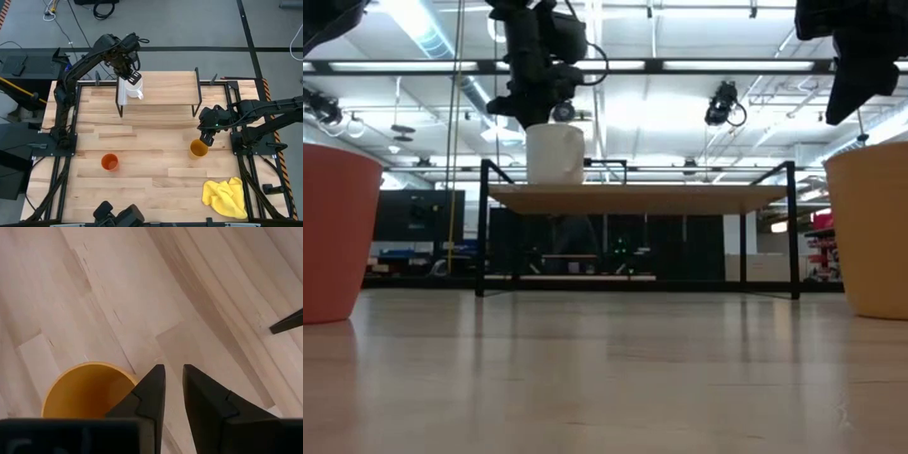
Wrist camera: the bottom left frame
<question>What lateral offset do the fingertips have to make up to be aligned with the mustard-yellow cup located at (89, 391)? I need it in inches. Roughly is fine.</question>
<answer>3 in to the left</answer>
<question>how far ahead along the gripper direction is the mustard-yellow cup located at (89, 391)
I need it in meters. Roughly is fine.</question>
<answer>0.10 m</answer>
